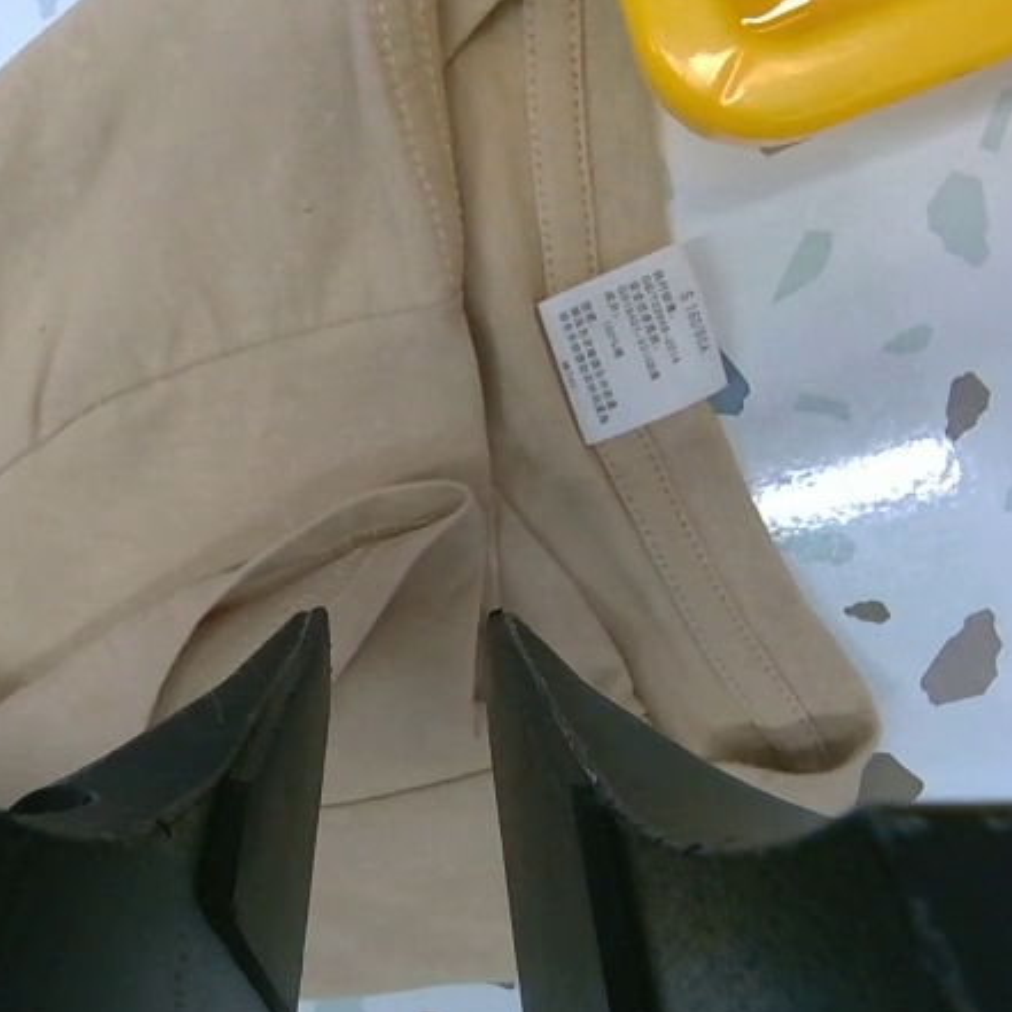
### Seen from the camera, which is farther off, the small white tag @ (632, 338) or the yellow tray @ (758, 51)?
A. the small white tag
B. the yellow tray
A. the small white tag

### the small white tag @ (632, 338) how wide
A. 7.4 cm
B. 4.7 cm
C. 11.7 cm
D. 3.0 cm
D. 3.0 cm

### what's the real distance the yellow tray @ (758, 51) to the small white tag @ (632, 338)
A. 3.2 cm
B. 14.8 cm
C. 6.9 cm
C. 6.9 cm

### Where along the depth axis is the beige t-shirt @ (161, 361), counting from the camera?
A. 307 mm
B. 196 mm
B. 196 mm

